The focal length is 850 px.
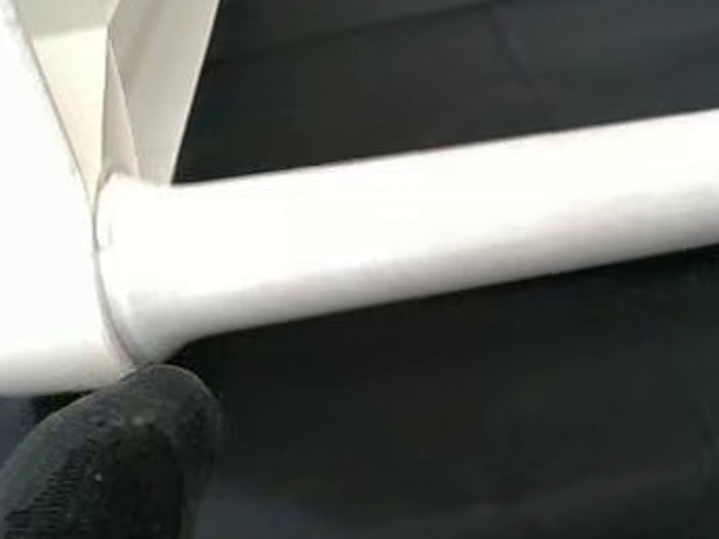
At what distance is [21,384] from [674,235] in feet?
0.545

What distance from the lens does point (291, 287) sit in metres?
0.205

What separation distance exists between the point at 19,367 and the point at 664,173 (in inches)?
6.41

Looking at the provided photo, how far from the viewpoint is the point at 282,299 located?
0.207 meters

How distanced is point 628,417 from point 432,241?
0.231 ft

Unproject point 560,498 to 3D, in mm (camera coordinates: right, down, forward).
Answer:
(50, 57, 205)

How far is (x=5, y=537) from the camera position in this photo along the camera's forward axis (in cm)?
6.6

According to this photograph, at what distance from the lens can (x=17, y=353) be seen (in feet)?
0.674

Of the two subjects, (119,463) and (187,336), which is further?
(187,336)

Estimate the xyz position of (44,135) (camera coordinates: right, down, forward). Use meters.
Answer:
(-0.070, -0.030, 0.195)

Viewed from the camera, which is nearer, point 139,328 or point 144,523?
point 144,523

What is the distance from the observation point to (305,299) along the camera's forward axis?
207mm

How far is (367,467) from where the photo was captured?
0.221m

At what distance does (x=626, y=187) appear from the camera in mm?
201

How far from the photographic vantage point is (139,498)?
76 millimetres

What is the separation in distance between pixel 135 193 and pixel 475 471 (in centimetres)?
11.0

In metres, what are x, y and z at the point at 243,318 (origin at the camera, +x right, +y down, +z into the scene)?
(-0.028, 0.012, 0.210)

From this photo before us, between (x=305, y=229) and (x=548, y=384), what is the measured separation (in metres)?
0.079

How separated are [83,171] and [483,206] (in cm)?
9.5

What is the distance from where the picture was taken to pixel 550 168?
8.01 inches

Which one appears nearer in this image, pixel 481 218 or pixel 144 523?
pixel 144 523
